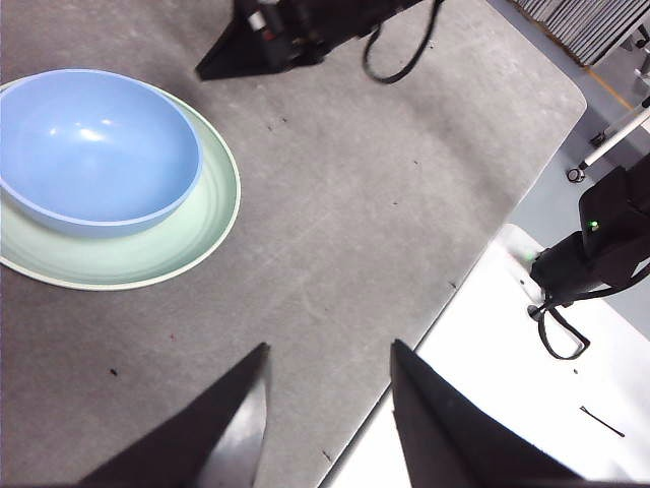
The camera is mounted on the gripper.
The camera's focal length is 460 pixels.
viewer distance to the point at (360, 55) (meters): 0.622
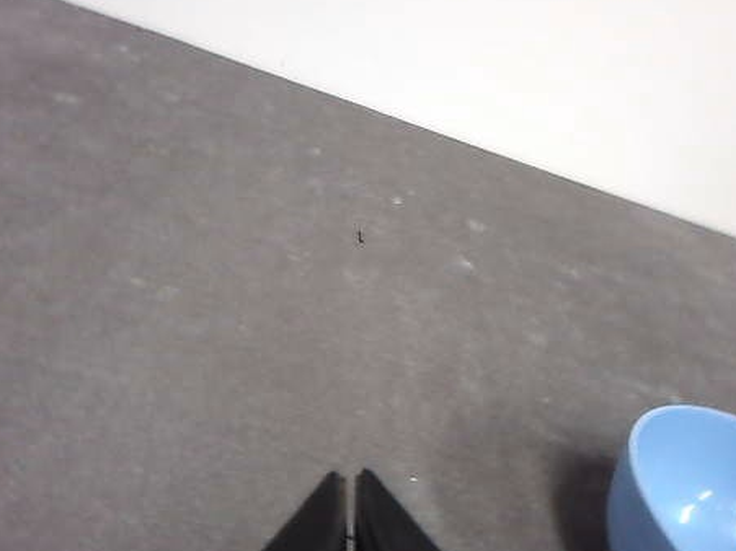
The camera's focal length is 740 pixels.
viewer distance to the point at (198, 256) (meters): 0.392
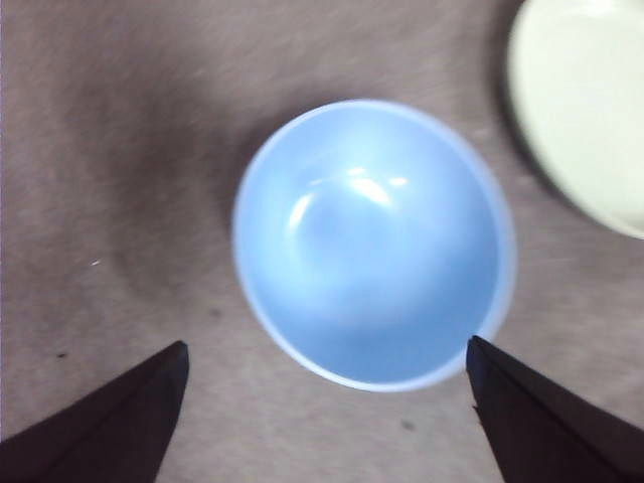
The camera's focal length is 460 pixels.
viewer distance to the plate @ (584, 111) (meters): 0.326
